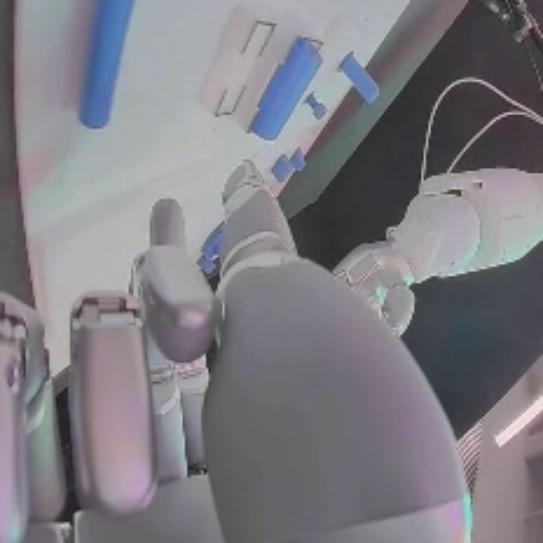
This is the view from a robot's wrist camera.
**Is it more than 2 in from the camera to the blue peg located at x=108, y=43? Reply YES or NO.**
YES

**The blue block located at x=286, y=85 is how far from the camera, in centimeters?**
18.9 cm

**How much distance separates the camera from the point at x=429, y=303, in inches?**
38.7 in

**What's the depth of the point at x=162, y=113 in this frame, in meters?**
0.161 m

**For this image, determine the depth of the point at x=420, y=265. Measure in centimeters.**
39.6 cm

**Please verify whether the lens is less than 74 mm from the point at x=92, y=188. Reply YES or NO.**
NO

